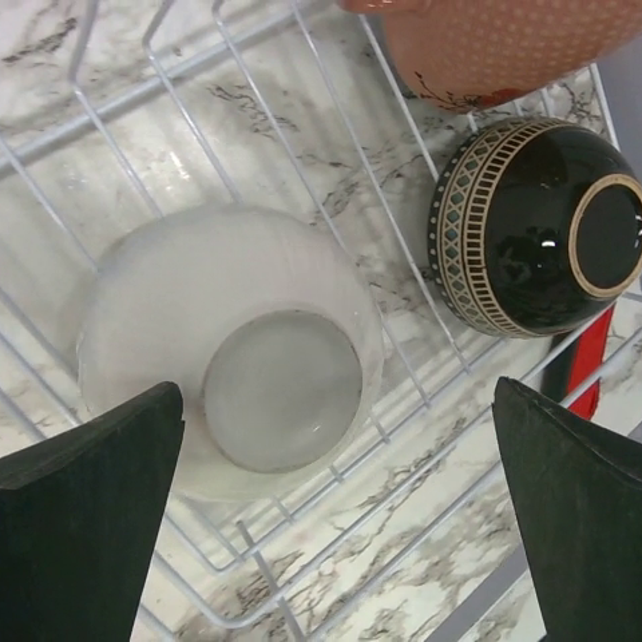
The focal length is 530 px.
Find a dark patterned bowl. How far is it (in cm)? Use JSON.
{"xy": [542, 228], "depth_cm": 21.8}
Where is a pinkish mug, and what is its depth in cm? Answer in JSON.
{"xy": [502, 40], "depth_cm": 18.5}
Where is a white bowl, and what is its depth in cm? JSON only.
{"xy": [234, 355], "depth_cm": 14.4}
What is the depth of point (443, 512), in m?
0.328
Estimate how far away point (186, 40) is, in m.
0.217
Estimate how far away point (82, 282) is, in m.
0.216
